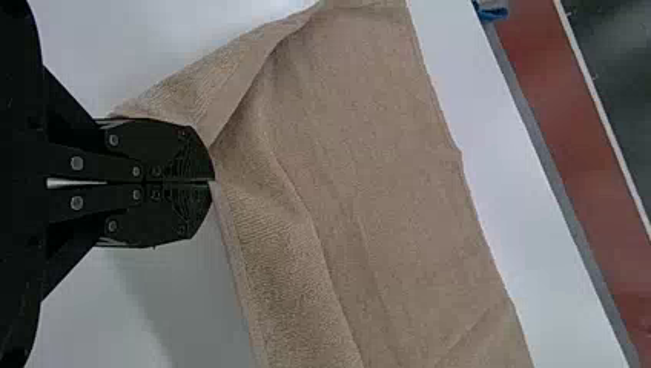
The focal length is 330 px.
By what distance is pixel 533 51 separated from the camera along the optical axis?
2.103 m

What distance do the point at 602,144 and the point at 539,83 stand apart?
816 millimetres

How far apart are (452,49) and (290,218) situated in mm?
312

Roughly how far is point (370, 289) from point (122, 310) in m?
0.197

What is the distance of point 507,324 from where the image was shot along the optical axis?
38.7cm

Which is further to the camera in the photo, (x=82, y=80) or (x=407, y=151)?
(x=407, y=151)

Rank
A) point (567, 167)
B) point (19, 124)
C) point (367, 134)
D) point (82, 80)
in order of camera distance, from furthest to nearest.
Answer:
point (567, 167), point (367, 134), point (82, 80), point (19, 124)

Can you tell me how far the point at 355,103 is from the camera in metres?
0.329

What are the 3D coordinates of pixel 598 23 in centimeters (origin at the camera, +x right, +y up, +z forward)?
(221.5, 129.5, 267.8)

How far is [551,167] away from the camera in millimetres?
1998

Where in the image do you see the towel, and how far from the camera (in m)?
(376, 169), 0.329 m

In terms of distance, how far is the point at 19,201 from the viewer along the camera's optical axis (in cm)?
8.8

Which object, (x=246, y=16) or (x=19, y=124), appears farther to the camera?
(x=246, y=16)

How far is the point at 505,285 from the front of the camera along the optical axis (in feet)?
1.318

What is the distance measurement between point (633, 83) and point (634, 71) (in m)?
0.155

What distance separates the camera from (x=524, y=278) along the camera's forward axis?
16.61 inches

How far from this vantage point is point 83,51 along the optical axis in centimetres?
22.3

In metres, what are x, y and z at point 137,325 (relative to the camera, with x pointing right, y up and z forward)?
(-0.123, -0.093, 0.215)
